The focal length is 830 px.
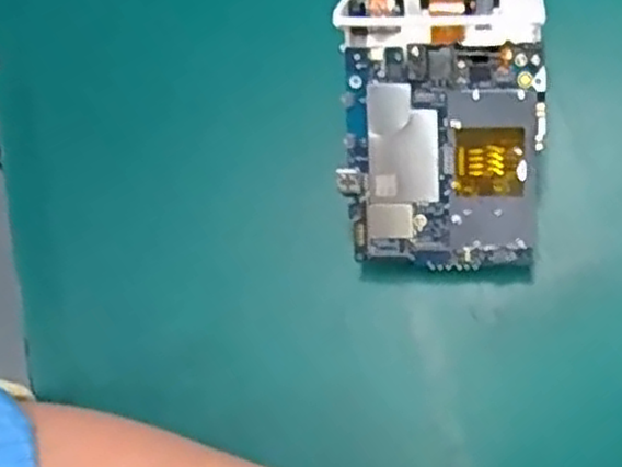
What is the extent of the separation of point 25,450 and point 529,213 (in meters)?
0.177

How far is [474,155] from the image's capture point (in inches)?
11.45

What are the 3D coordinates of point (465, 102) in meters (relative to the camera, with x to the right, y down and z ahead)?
(0.055, -0.047, 0.288)

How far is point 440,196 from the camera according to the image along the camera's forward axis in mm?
297

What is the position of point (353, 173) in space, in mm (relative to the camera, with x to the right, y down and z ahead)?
(16, -22, 302)

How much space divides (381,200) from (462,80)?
5.2 centimetres

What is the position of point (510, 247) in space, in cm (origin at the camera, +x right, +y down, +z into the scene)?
(7.4, 0.5, 29.7)

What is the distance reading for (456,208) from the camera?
0.295 m

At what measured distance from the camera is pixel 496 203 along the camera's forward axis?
290mm

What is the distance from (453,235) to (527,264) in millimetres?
31

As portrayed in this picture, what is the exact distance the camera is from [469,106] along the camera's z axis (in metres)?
0.288

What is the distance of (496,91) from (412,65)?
3.1 cm

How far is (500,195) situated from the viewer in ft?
0.950

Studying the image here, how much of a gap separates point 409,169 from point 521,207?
0.043m

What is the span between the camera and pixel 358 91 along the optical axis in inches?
11.74

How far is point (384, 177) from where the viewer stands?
302 mm

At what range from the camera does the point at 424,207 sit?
30.0 cm

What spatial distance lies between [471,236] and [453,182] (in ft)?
0.068
